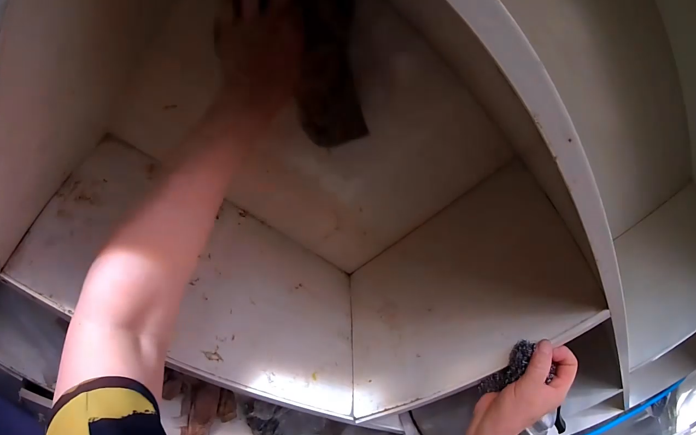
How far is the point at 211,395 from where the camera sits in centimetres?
57.0

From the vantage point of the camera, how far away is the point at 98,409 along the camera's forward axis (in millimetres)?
120

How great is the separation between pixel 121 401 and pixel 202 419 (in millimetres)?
514

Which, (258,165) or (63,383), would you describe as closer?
(63,383)

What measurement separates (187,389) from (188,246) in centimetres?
49.7

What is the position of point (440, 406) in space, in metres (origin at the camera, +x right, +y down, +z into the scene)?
(0.138, 0.262, 0.411)

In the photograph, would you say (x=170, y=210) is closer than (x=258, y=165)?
Yes

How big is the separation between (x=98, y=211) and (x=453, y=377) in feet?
1.468

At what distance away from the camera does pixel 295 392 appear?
362 millimetres

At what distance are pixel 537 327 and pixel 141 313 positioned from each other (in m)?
0.359

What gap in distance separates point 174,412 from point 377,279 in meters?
0.480

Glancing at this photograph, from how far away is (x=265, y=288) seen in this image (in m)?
0.435

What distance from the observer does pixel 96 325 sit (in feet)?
0.531

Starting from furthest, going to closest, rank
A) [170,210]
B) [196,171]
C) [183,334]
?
[183,334] > [196,171] > [170,210]

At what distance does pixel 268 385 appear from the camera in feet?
1.125

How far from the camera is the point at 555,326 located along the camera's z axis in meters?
0.275

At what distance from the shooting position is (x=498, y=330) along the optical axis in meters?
0.329

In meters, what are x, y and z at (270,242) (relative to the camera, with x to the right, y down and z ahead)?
(-0.115, 0.036, 0.491)

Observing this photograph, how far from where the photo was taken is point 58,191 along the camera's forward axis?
281 millimetres

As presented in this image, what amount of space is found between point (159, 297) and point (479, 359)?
0.319 meters

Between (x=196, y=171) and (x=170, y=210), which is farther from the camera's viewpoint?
(x=196, y=171)

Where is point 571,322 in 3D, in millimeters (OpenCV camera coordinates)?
(221, 91, 265)

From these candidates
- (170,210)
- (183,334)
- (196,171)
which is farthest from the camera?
(183,334)
